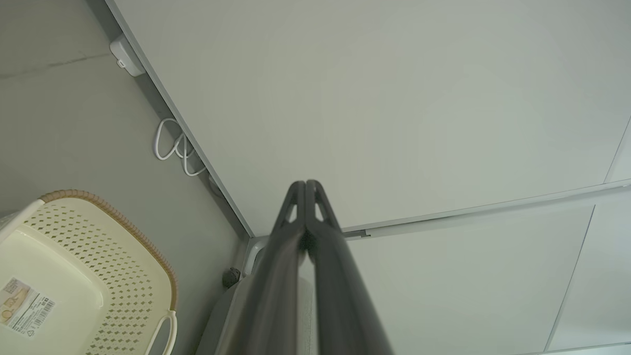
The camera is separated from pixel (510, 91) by 61.8 centimeters.
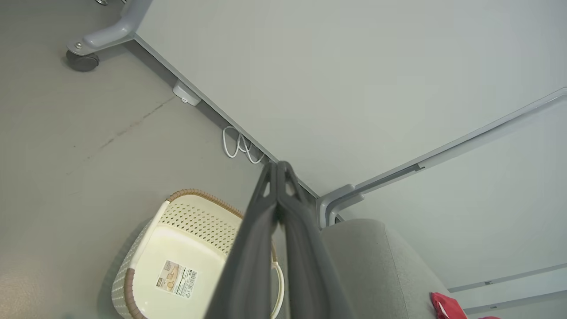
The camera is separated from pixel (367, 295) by 51.1 centimeters.
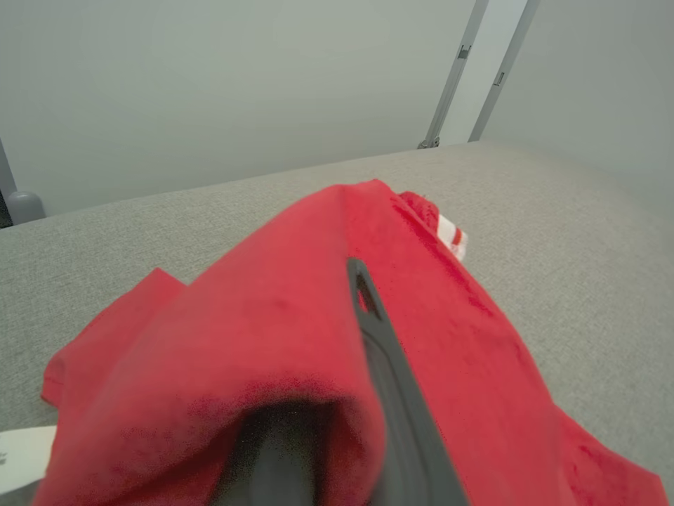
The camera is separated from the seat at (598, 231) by 40.5 centimeters.
